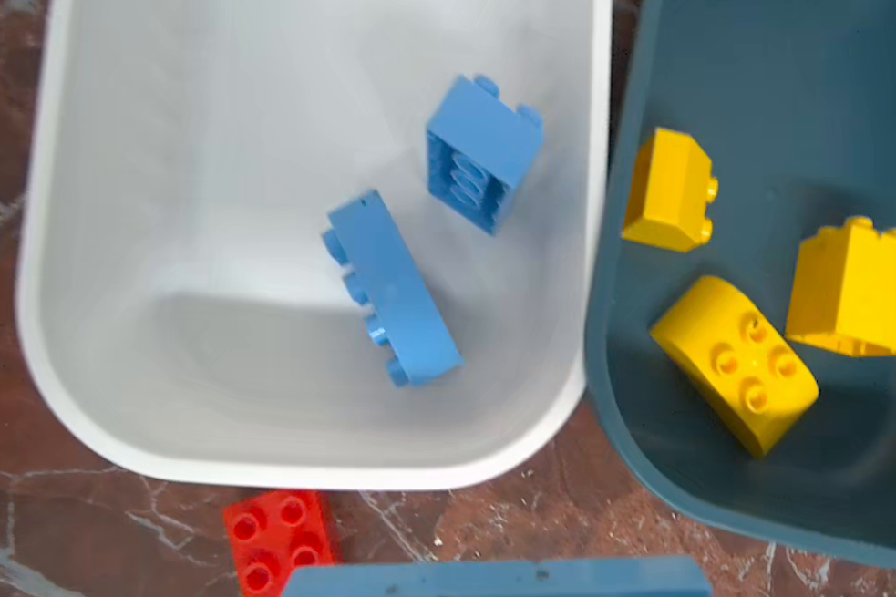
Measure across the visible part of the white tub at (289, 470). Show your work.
True size ≈ 16.4 cm
Opposite edges: (35, 115), (608, 132)
Size in pixels = √((608 - 35)² + (132 - 115)²) = 573 px
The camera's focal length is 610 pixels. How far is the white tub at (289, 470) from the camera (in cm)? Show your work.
Distance = focal length × true size / size in pixels = 610 × 16.4 / 573 = 17.5 cm
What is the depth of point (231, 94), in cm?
24.1
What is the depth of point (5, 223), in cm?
23.1
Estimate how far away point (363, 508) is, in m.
0.232
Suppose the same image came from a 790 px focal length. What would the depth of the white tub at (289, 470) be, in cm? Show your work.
Distance = focal length × true size / size in pixels = 790 × 16.4 / 573 = 22.6 cm
